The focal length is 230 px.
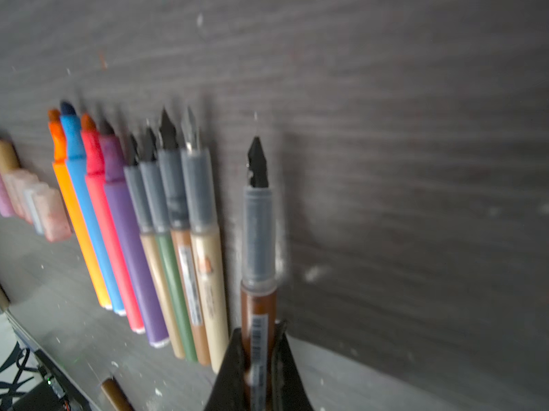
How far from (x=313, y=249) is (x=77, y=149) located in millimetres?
124

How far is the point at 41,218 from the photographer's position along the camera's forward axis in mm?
158

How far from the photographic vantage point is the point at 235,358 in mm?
76

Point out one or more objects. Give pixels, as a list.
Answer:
- brown pen (258, 249)

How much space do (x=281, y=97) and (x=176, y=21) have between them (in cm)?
4.5

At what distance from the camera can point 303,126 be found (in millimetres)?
69

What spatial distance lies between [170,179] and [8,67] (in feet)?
0.507

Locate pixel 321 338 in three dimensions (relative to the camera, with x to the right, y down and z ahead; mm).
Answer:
(18, 49, 92)

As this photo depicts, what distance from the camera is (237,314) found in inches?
4.38

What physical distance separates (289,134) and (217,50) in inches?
1.35

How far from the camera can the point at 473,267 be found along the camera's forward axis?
62mm

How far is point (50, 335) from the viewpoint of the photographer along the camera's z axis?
0.352m

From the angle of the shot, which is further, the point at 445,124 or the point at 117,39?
the point at 117,39

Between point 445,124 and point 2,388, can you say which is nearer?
point 445,124

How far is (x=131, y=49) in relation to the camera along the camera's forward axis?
8.7 cm

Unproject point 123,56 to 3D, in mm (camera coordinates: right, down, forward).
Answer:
(-61, -57, 90)

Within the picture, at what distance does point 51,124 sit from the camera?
114mm

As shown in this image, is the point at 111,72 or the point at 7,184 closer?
the point at 111,72
